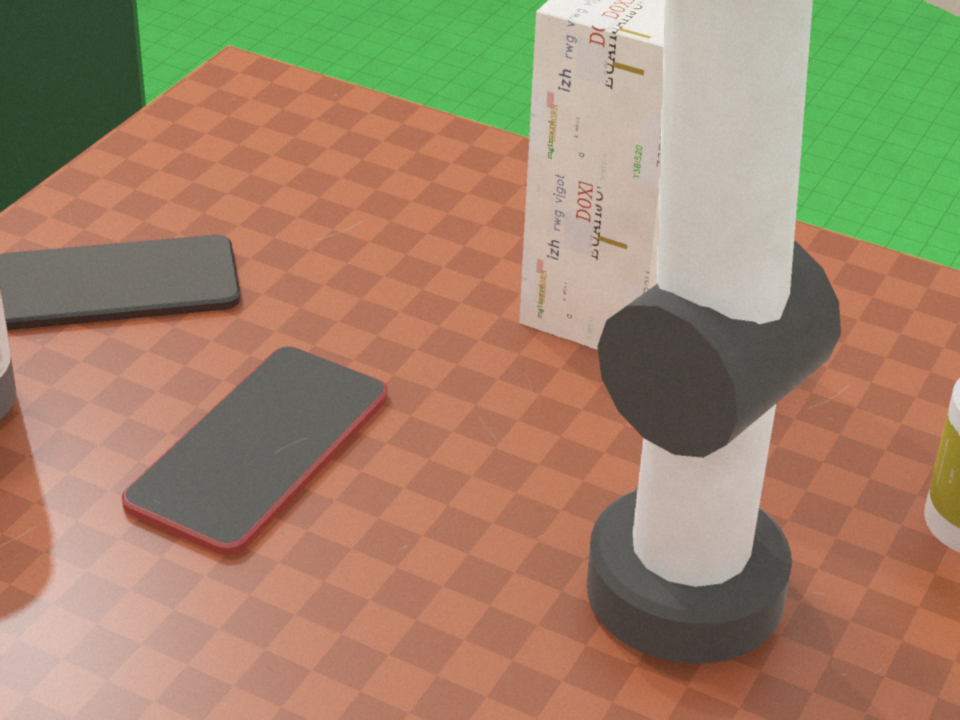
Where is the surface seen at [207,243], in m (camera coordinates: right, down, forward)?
(-0.164, -0.070, 1.136)

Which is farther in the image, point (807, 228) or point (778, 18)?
point (807, 228)

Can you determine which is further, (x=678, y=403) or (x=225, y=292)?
(x=225, y=292)

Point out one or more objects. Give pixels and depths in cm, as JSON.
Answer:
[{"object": "box", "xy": [592, 164], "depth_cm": 100.7}]

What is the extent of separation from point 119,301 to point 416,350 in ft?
0.57

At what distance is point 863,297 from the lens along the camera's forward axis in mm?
1127

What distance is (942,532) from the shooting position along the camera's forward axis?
0.96 metres

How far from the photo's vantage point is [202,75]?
1309 mm

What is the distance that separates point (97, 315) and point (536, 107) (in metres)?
0.28

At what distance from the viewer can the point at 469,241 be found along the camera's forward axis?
1.16 m

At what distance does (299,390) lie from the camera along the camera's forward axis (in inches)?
40.52

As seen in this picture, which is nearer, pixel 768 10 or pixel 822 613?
pixel 768 10

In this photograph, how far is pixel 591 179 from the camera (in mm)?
1013

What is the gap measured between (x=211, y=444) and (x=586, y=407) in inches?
8.12

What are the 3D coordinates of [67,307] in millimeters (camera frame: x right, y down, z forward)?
(-237, -30, 1082)

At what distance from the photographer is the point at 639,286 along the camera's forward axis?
3.405 feet

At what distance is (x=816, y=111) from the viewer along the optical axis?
10.228ft

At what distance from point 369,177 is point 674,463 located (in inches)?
17.11
